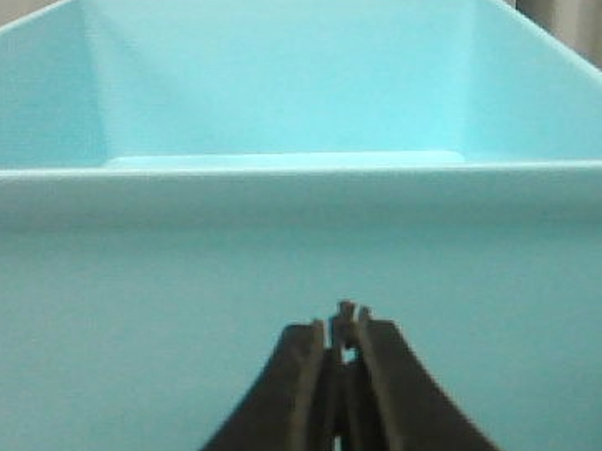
Question: What is the distance between the camera and the point at (352, 138)?
Answer: 0.502 m.

Question: Give me the depth of the point at (57, 349).
Answer: 0.211 m.

Question: From the camera, how far is the point at (382, 428)?
Answer: 0.089 m.

Question: how about the point at (594, 407), is it farther than 0.36 m from the camera
Write 1 for yes and 0 for no.
Answer: 0

Question: Estimate the distance between the camera and the point at (327, 7).
Answer: 0.472 m.

Question: What distance separates the point at (317, 101) from the camera?
Answer: 0.494 m.

